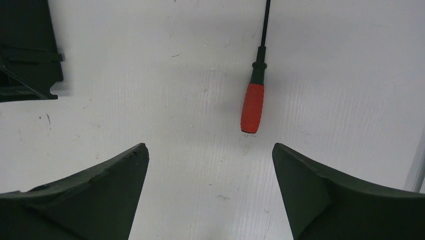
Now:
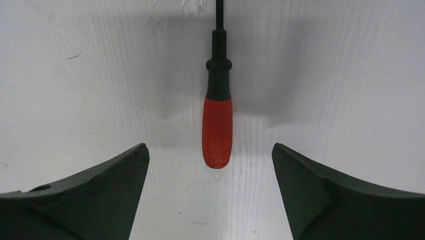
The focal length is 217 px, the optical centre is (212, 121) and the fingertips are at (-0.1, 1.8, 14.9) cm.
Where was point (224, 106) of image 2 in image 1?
[259, 88]
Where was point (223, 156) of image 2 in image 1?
[255, 122]
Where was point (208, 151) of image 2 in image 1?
[244, 118]
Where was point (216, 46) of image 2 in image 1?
[259, 54]
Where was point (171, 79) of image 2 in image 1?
[228, 74]
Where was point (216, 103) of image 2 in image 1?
[255, 85]
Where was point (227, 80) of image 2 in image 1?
[263, 74]
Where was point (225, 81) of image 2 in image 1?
[262, 75]
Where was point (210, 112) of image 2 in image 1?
[250, 91]
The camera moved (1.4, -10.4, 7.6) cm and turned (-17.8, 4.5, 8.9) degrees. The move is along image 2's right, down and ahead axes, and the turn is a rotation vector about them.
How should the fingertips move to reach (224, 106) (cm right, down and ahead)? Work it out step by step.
Same point in image 1: (259, 88)
Lens distortion: small
Without the rotation = (259, 88) rotated by (17.8, -4.5, -8.9) degrees = (234, 8)
Shift in y = 8 − 106 = -98 px
Pixels from centre = 8 − 121 = -113 px
Depth = (focal length × move down − pixels from centre × move ahead) ÷ shift = (217 × (-10.4) − (-113) × 7.6) ÷ (-98) = (-2256.8 − (-858.8)) ÷ (-98) = -1398 ÷ (-98) = 14.3 cm
Right of the camera = (x − centre x) × depth ÷ focal length = (224 − 212) × 14.3 ÷ 217 = 0.8 cm
Down from the camera = (y − centre y) × depth ÷ focal length = (106 − 121) × 14.3 ÷ 217 = -1.0 cm
From the fingertips = (right, down, depth) − fingertips = (0.8, -1.0, 14.3) − (-0.1, 1.8, 14.9) = (0.9, -2.8, -0.6) cm
Between the fingers? no
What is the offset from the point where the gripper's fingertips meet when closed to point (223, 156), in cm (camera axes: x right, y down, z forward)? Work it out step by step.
Same point in image 1: (255, 122)
Lens distortion: small
Without the rotation = (255, 122) rotated by (17.8, -4.5, -8.9) degrees = (233, 47)
Shift in y = 47 − 156 = -109 px
Pixels from centre = 47 − 121 = -74 px
Depth = (focal length × move down − pixels from centre × move ahead) ÷ shift = (217 × (-10.4) − (-74) × 7.6) ÷ (-109) = (-2256.8 − (-562.4)) ÷ (-109) = -1694.4 ÷ (-109) = 15.5 cm
Right of the camera = (x − centre x) × depth ÷ focal length = (223 − 212) × 15.5 ÷ 217 = 0.8 cm
Down from the camera = (y − centre y) × depth ÷ focal length = (156 − 121) × 15.5 ÷ 217 = 2.5 cm
From the fingertips = (right, down, depth) − fingertips = (0.8, 2.5, 15.5) − (-0.1, 1.8, 14.9) = (0.9, 0.7, 0.6) cm
Between the fingers? yes
